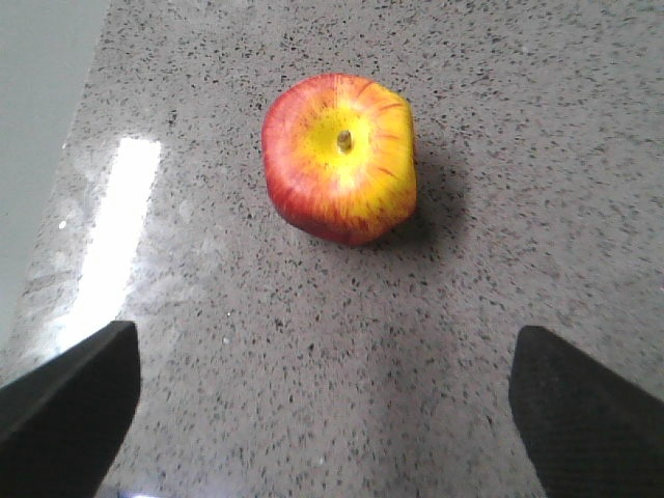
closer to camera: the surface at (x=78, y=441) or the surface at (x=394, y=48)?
surface at (x=78, y=441)
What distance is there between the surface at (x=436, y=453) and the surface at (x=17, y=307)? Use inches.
8.5
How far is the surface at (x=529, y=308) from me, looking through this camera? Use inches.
9.9
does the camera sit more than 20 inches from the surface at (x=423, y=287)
No.
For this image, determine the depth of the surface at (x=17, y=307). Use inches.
10.1
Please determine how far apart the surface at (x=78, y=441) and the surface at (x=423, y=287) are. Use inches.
7.5
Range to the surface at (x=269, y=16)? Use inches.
11.7
